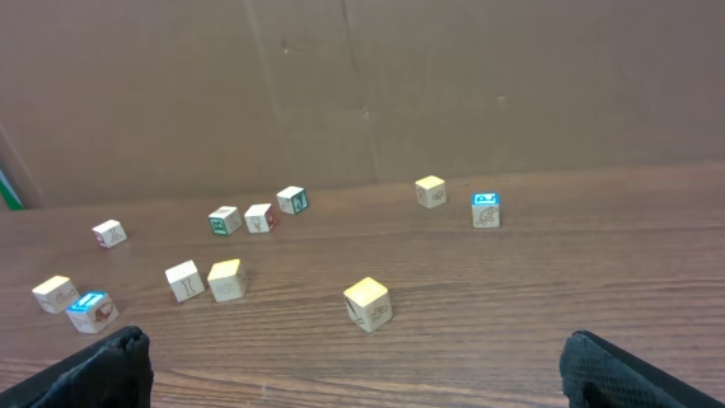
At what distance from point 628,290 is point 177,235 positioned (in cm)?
56.8

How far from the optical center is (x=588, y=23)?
1.583ft

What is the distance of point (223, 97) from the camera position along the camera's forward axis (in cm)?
65.2

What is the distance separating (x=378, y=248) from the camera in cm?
47.7

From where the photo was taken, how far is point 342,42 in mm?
562

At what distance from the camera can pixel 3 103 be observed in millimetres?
799

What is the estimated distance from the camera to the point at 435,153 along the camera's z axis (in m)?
0.60

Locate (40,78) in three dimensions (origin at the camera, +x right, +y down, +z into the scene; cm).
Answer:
(-58.4, -22.8, 74.1)

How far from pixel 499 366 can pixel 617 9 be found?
0.43 metres

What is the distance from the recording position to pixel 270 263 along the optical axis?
1.616ft

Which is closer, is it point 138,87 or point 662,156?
point 662,156

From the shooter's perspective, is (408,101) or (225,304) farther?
(408,101)

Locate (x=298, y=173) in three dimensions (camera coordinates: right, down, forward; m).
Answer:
(-0.106, -0.050, 0.682)

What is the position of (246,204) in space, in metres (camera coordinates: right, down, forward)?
(-0.189, 0.000, 0.673)

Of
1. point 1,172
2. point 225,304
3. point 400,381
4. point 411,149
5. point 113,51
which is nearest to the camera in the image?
point 400,381

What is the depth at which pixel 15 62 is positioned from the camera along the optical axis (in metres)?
0.74

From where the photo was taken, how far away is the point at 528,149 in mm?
571

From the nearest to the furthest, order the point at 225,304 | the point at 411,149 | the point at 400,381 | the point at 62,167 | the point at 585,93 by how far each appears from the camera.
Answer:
the point at 400,381 → the point at 225,304 → the point at 585,93 → the point at 411,149 → the point at 62,167

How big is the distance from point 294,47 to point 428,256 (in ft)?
1.16

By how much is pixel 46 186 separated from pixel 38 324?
0.55 metres

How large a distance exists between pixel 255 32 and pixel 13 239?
22.74 inches

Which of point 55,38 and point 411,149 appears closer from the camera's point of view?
point 411,149

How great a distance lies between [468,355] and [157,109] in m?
0.64
